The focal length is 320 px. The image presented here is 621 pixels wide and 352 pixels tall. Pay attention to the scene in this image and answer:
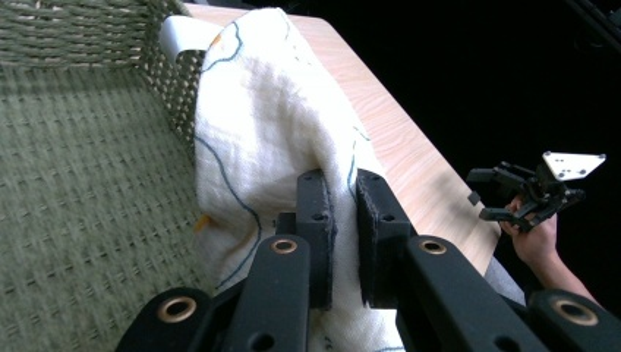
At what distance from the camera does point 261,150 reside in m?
0.110

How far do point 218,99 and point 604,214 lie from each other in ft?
3.989

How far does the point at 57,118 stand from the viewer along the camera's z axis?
0.275 meters

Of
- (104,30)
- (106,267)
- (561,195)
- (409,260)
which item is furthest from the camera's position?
(561,195)

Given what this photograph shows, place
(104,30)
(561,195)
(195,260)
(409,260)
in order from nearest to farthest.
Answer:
(409,260) < (195,260) < (104,30) < (561,195)

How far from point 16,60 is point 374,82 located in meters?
0.585

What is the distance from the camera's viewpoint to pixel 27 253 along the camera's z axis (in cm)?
21.4

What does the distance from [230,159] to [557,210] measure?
555 mm

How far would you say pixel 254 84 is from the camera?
115mm

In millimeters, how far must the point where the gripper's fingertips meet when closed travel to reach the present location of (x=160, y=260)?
205

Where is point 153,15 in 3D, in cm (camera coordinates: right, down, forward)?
(-15.2, -15.5, 30.4)

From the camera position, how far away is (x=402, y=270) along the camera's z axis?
7.5 cm

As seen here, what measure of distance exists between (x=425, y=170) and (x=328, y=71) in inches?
10.44

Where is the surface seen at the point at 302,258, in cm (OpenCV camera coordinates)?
(-0.2, 1.7, 6.6)

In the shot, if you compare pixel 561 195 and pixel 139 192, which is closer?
pixel 139 192

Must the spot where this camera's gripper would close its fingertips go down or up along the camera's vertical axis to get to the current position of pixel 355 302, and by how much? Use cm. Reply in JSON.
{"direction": "down", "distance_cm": 2.8}

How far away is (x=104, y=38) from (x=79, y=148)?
0.372ft

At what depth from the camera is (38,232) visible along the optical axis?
224mm

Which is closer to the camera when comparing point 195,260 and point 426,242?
point 426,242

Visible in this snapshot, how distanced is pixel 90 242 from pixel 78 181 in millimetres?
55

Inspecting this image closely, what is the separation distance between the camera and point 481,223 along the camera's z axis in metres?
0.601

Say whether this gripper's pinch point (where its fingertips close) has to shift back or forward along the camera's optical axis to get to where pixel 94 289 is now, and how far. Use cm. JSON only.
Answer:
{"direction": "forward", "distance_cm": 11.0}

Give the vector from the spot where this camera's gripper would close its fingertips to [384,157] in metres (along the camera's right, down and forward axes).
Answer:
(0.117, -0.039, 0.432)

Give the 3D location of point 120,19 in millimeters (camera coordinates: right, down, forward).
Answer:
(-179, -148, 298)

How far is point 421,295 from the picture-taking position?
62mm

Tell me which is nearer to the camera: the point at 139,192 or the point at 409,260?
the point at 409,260

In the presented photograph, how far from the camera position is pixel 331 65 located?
63.4 cm
